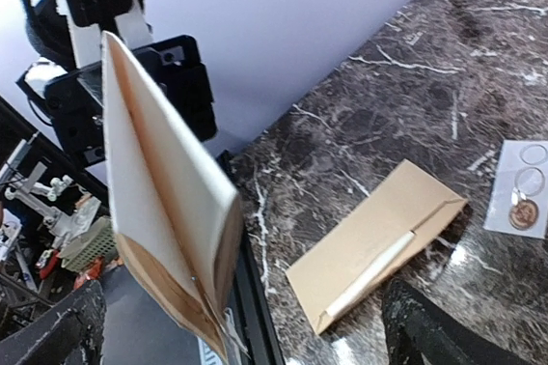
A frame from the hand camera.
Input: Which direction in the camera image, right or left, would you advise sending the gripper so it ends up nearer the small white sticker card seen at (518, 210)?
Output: Right.
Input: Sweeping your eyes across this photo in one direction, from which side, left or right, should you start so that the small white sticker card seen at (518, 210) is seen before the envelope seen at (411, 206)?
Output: Right.
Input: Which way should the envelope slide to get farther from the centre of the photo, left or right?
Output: Right.
